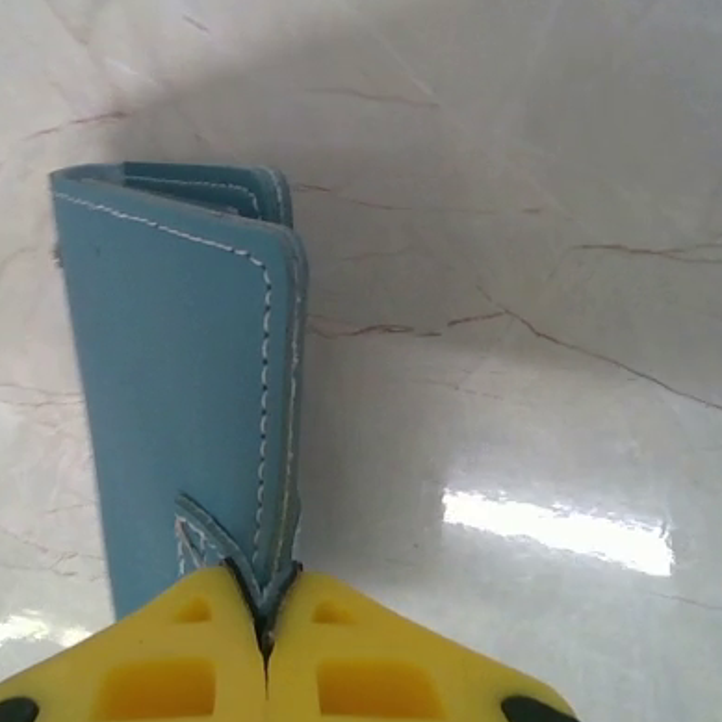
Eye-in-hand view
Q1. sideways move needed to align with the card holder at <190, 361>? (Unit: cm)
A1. 1.0 to the left

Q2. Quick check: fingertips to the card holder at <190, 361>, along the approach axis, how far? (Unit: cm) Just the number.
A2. 1.8

